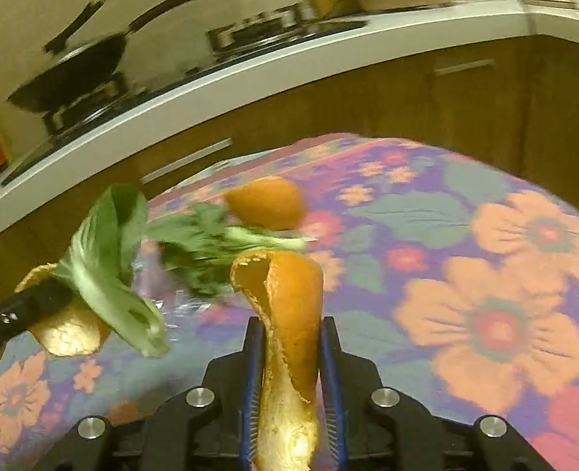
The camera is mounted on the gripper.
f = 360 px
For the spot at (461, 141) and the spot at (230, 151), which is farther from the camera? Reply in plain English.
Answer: The spot at (461, 141), I'd say.
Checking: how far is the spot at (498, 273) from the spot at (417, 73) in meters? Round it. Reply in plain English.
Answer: It's about 0.44 m.
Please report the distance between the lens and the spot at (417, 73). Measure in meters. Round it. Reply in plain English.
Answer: Somewhere near 0.53 m.
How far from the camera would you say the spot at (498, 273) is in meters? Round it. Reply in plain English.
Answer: It's 0.20 m away.
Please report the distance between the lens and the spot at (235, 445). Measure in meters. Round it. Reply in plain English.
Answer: It's 0.06 m away.
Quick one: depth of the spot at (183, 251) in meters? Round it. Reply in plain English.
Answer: Around 0.27 m.
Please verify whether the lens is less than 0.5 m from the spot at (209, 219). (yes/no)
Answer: yes
